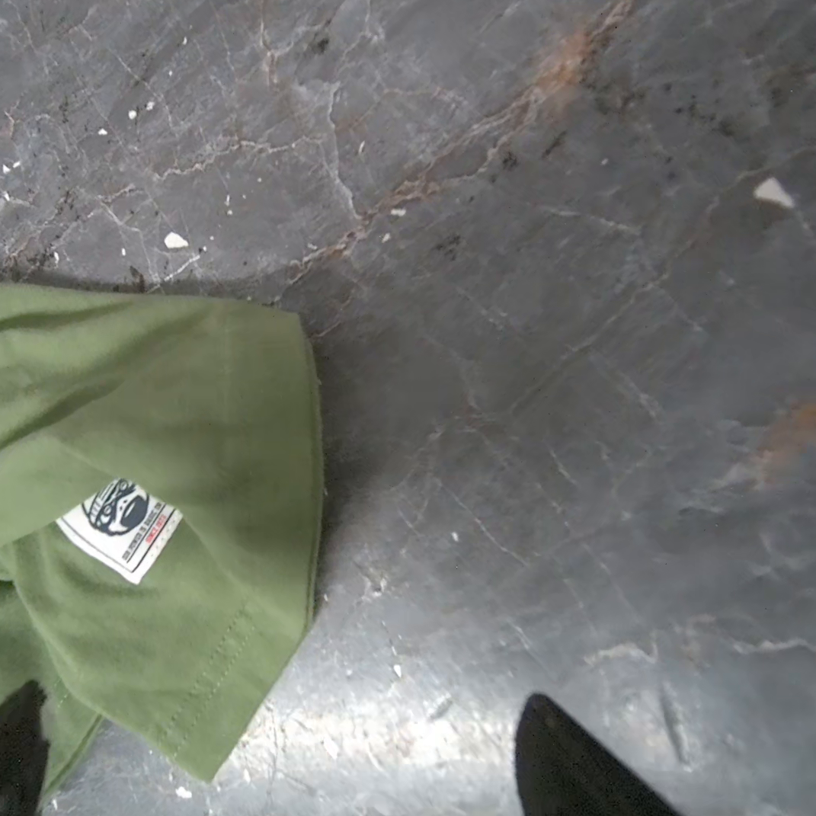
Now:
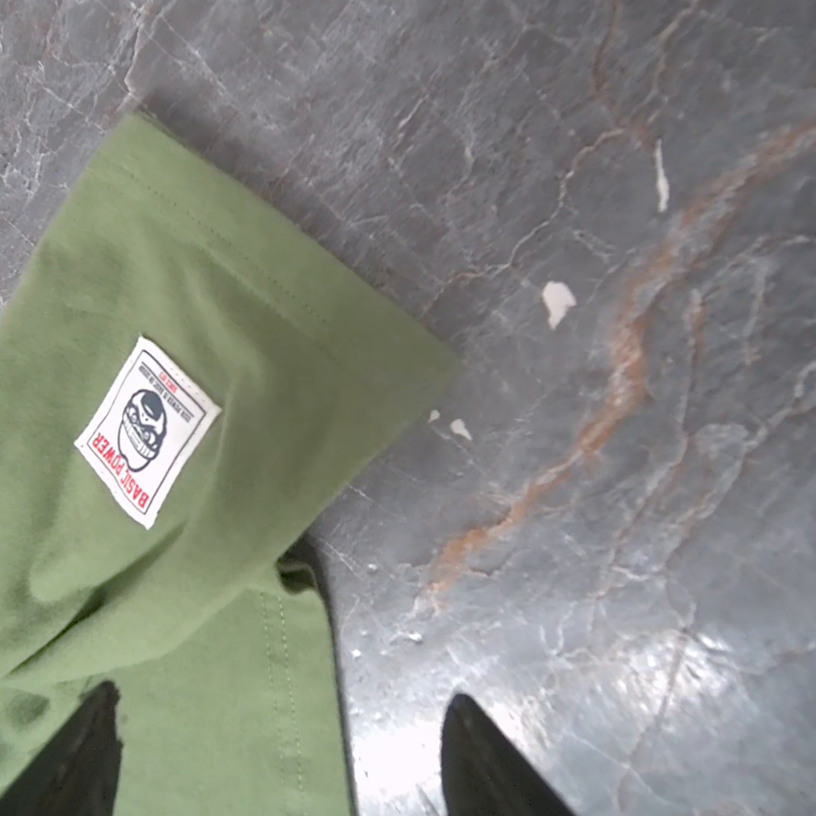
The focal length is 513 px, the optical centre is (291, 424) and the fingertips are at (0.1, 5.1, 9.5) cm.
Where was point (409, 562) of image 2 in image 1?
[739, 420]
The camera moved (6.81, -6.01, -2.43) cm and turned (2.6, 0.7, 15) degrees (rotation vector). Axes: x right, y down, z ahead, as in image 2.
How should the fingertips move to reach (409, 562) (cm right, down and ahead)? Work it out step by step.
Same point in image 1: (739, 420)
Lens distortion: small
Without the rotation = (739, 420) rotated by (-2.6, -0.7, -15) degrees = (713, 330)
Shift in x = 713 - 409 = 304 px
Pixels from centre = 713 - 291 = 422 px
Depth = (focal length * move right - pixels from centre * move ahead) / shift = (513 * 6.81 - 422 * (-2.43)) / 304 = (3493.53 - (-1025.46)) / 304 = 4518.99 / 304 = 14.9 cm
Right of the camera ≈ 3.4 cm
Down from the camera ≈ 3.8 cm
Offset = (right, down, depth) - fingertips = (3.4, 3.8, 14.9) - (0.1, 5.1, 9.5) = (3.3, -1.3, 5.4) cm
Would the fingertips close on that exact spot? no
